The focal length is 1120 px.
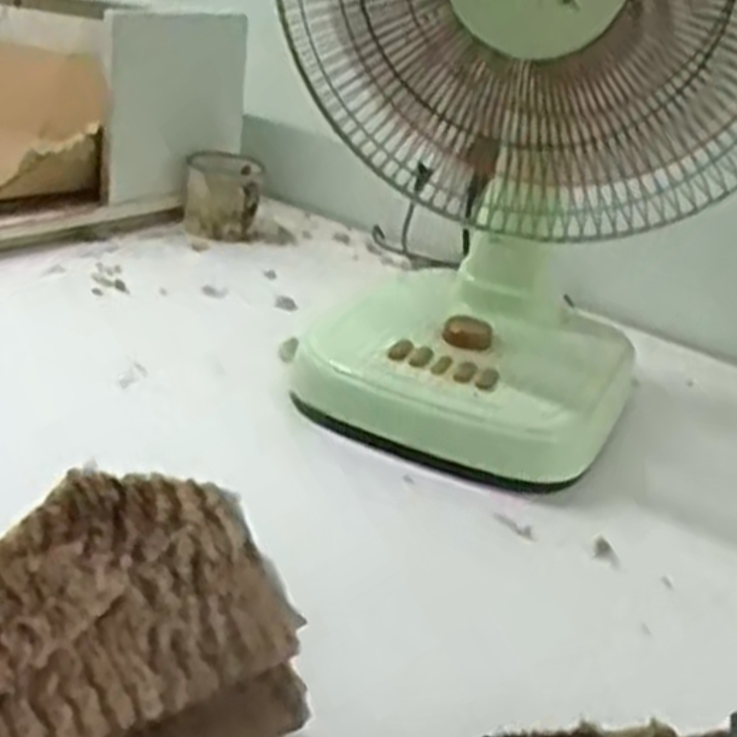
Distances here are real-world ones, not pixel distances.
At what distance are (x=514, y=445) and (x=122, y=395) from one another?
298 millimetres

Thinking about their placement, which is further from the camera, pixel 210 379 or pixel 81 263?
pixel 81 263

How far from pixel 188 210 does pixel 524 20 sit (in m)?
0.568

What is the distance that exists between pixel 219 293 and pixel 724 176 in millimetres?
482

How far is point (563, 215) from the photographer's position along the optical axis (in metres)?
0.853

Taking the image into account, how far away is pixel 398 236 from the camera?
126.6 cm

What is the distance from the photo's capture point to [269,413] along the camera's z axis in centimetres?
86.0

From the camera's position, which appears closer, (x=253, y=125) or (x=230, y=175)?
(x=230, y=175)

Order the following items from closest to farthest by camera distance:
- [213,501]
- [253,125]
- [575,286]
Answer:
[213,501] < [575,286] < [253,125]

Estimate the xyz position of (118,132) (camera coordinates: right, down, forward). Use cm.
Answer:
(-28.9, -27.2, 127.3)

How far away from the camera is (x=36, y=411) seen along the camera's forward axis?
0.860 m

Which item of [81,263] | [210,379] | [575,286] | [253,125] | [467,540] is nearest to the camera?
[467,540]

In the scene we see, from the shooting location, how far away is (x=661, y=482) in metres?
0.909

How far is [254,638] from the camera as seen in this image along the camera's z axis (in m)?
0.525

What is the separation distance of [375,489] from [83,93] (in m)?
0.847

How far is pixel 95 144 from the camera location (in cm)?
111.6

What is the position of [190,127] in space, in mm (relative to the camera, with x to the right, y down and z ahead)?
(-210, -285, 1306)

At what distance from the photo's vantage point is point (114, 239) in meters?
1.139

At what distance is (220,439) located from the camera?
0.850 m

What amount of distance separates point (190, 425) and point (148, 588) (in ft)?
1.134

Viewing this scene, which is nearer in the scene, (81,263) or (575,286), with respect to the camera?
(81,263)

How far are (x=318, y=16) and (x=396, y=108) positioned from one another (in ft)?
0.352

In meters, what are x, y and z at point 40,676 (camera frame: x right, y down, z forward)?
(-0.135, 0.126, 0.476)
